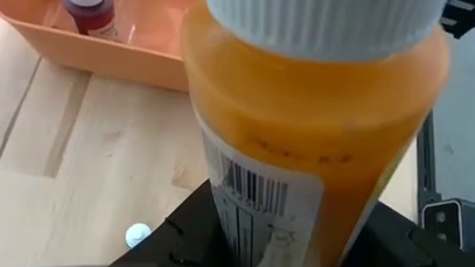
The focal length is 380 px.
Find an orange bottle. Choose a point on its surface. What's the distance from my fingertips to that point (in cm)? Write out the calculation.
Where the fingertips would meet: pixel (283, 192), depth ≈ 11.0 cm
Orange bottle: pixel (316, 54), depth ≈ 3.4 cm
Ahead = object depth − fingertip depth = 3.4 − 11.0 = -7.6 cm
Right of the fingertips ≈ -0.4 cm
Down from the fingertips ≈ -2.6 cm
Straight-line distance = √(ahead² + right² + down²) = √((-7.6)² + (-0.4)² + (-2.6)²) = 8.0 cm
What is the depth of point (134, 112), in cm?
32.6
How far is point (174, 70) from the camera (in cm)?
28.8
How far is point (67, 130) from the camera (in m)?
0.31
